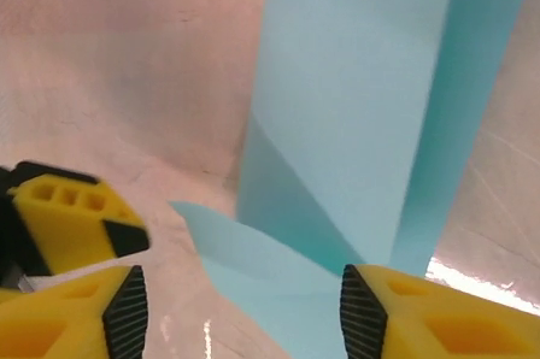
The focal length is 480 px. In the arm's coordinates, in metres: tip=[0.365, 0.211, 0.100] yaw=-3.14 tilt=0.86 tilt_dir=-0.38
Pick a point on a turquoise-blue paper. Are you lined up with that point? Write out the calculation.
Turquoise-blue paper: pixel (389, 22)
Spot straight below the gripper: (449, 185)
Offset right in the picture ≈ -0.023 m
Offset up in the picture ≈ 0.053 m
Picture right, in the arm's axes = (cos(yaw), sin(yaw)) = (cos(-3.14), sin(-3.14)) = (-1.000, -0.002)
Picture up, in the arm's axes = (-sin(yaw), cos(yaw)) = (0.002, -1.000)
Move = offset right × picture right + offset up × picture up = -0.023 × (-1.000, -0.002) + 0.053 × (0.002, -1.000) = (0.023, -0.053) m
Goal = tip + move = (0.365, 0.211) + (0.023, -0.053) = (0.388, 0.158) m
Distance to move = √(0.023² + (-0.053)²) = 0.058 m
Lined up (within 0.02 m)? 0.058 ≥ 0.02, so no
